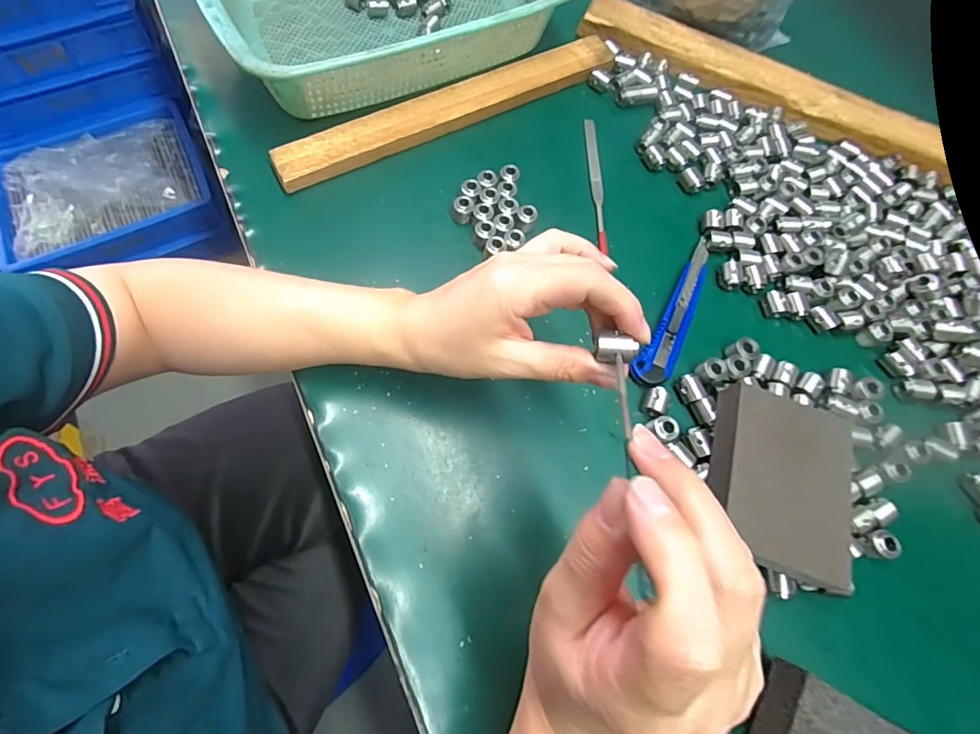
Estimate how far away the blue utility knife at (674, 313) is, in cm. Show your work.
Edge pixels: (708, 249), (635, 383)
Actual size across the line of sight ≈ 10.9 cm
Size in pixels = √((708 − 635)² + (383 − 249)²) = 153 px
Focal length ≈ 490 px
Distance from the camera = focal length × actual size ÷ size in pixels = 490 × 10.9 ÷ 153 = 34.9 cm
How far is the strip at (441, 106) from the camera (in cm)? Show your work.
Edge pixels: (276, 173), (612, 50)
Actual size across the line of sight ≈ 30.1 cm
Size in pixels = √((612 − 276)² + (173 − 50)²) = 358 px
Distance from the camera = focal length × actual size ÷ size in pixels = 490 × 30.1 ÷ 358 = 41.2 cm
